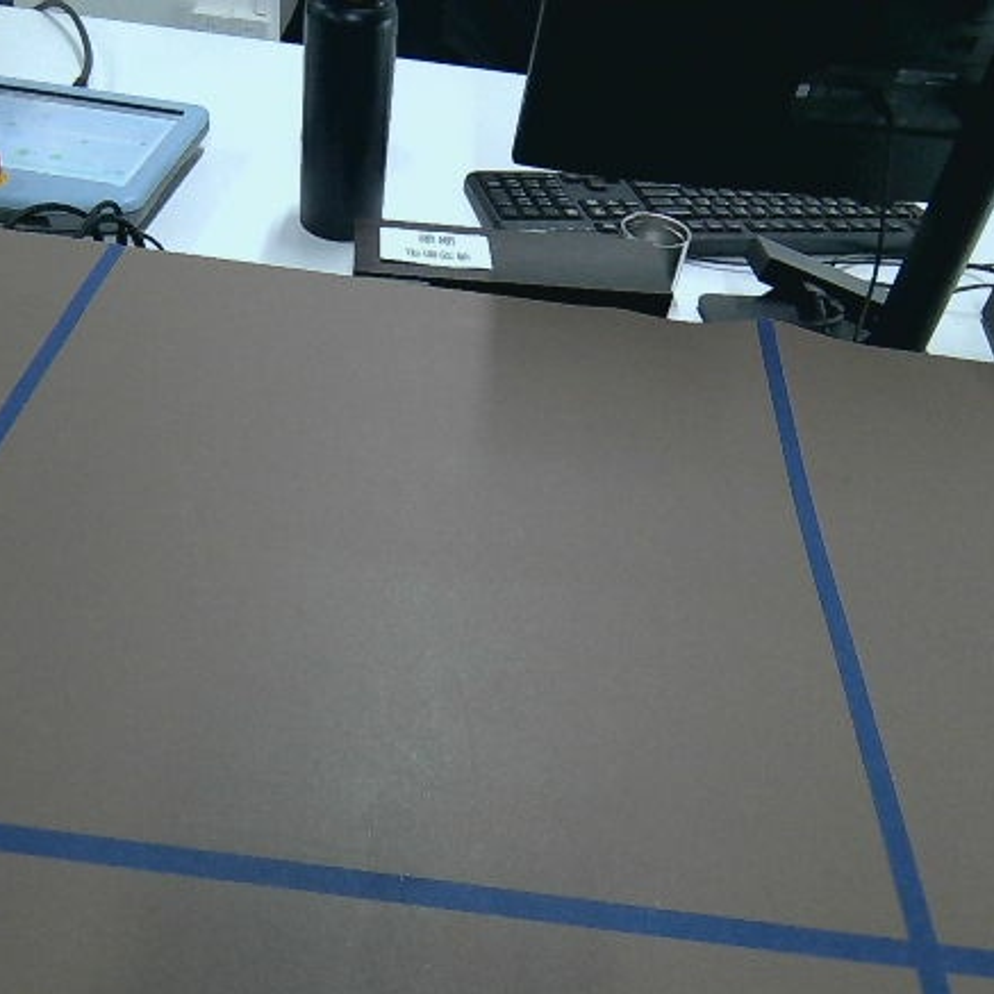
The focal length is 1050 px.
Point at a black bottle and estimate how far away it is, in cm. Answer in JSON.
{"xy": [349, 148], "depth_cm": 82.4}
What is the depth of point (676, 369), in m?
0.603
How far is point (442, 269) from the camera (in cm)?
72.6
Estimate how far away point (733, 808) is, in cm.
39.0
